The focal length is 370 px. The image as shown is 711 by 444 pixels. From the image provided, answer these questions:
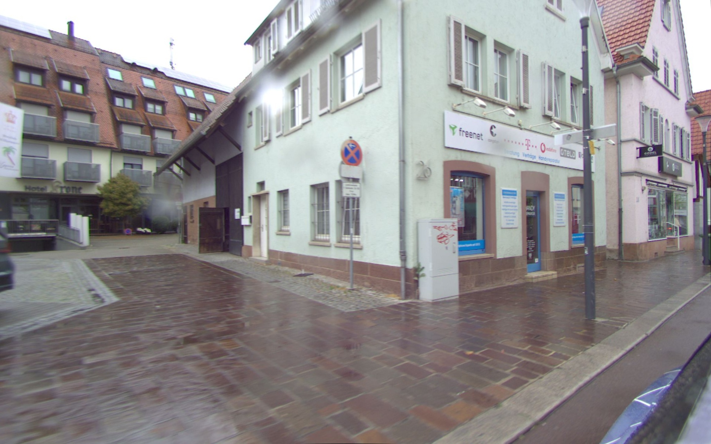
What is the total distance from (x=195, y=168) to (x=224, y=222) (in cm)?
497

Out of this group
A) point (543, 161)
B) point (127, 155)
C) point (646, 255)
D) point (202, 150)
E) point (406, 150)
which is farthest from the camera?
point (127, 155)

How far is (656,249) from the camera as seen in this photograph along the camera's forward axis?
15.2 meters

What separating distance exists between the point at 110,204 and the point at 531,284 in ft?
93.5

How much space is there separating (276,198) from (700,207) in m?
23.6

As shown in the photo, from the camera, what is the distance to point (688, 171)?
760 inches

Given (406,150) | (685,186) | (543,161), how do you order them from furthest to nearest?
(685,186)
(543,161)
(406,150)

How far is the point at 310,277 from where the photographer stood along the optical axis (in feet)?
29.5

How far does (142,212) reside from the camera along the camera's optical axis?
31791 millimetres

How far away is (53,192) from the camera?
26864mm

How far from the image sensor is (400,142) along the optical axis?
7.03m

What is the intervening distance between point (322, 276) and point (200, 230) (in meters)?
8.99

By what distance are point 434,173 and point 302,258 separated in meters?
4.77

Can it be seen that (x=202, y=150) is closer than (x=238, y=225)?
No

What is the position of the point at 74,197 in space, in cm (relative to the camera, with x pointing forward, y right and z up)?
(2830, -2123, 155)

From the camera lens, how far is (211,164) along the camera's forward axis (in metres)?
18.0

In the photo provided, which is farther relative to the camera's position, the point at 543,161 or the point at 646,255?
the point at 646,255

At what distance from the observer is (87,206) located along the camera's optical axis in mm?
31485

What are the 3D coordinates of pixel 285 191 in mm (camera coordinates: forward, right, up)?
(11659, -2059, 800)

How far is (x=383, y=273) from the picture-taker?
7.54 m

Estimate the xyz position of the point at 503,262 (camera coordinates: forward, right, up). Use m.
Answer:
(8.44, 3.51, -0.98)

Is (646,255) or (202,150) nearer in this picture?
(646,255)

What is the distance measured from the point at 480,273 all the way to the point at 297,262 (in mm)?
5095
